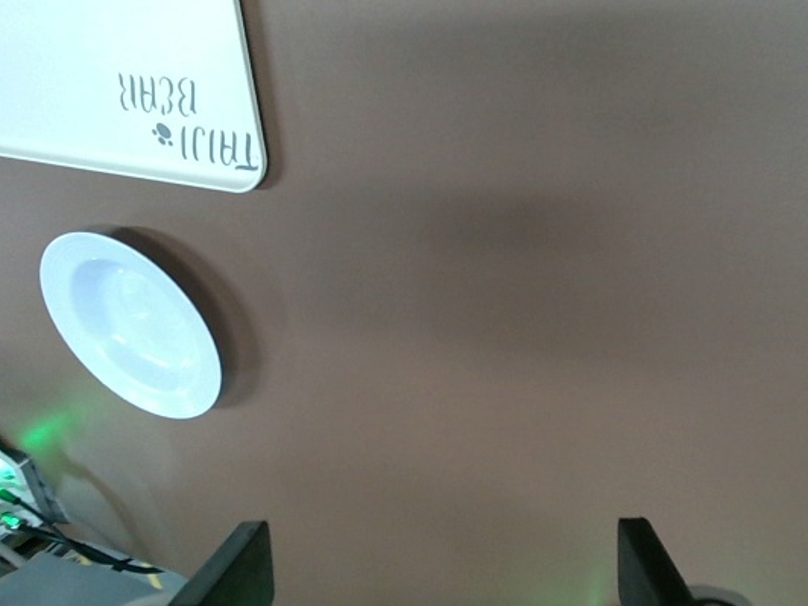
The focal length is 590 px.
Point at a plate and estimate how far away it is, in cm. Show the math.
Pixel: (128, 322)
Opposite edges: (50, 244), (212, 406)
Size in the image = √((212 - 50)² + (406 - 244)²) = 229 px
Actual size ≈ 21.9 cm
Distance from the camera = focal length × actual size / size in the image = 590 × 21.9 / 229 = 56.4 cm
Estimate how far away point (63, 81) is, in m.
0.49
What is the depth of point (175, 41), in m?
0.44
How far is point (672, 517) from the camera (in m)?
0.51
